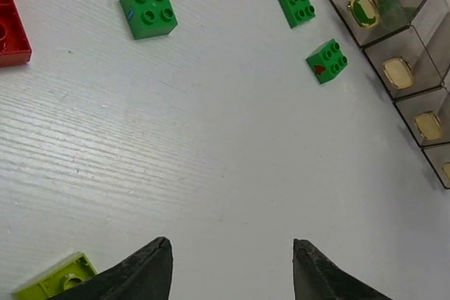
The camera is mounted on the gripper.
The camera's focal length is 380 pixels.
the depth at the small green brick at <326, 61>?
39 centimeters.
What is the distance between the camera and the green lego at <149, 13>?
29 centimeters.
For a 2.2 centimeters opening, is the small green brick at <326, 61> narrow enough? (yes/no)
No.
